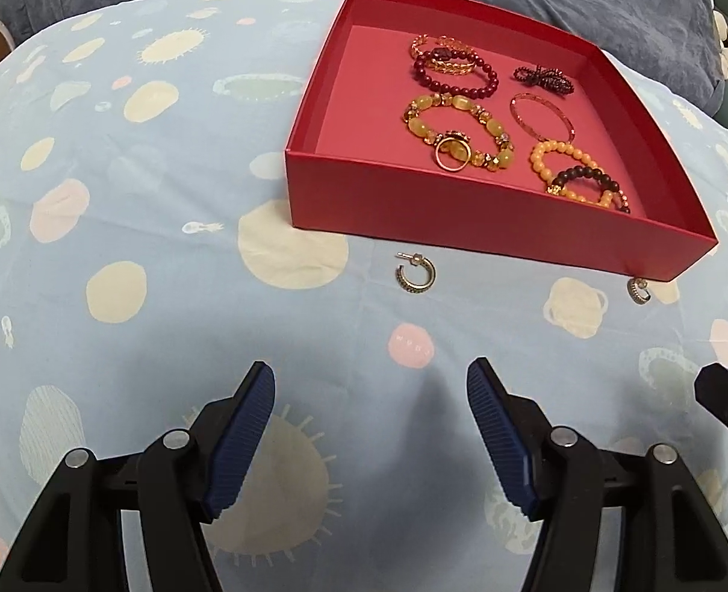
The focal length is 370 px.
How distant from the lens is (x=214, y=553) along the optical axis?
0.108m

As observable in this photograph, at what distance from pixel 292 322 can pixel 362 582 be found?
0.111 meters

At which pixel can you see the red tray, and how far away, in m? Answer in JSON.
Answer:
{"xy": [489, 226], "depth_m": 0.156}

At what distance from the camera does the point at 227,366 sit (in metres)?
0.141

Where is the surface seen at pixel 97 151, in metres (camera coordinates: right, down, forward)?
(-0.175, -0.090, 0.182)

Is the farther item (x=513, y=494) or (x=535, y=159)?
(x=535, y=159)

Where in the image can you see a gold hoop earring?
[415,274]

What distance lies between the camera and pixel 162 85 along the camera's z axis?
0.215 meters

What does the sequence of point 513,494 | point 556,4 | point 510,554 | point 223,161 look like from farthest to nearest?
point 556,4
point 223,161
point 510,554
point 513,494

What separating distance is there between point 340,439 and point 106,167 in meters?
0.203

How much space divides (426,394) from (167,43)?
13.90 inches

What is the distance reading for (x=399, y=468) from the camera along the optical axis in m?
0.132

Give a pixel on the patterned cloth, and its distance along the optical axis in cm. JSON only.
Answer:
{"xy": [127, 214], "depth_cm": 16.5}

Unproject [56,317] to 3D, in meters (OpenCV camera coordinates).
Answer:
(-0.151, 0.014, 0.136)

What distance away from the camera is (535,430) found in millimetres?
81

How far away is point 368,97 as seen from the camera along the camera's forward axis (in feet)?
0.724

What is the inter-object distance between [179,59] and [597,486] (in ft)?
1.160

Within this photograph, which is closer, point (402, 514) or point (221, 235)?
point (402, 514)

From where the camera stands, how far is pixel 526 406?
0.090m

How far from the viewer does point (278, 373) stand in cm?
14.3
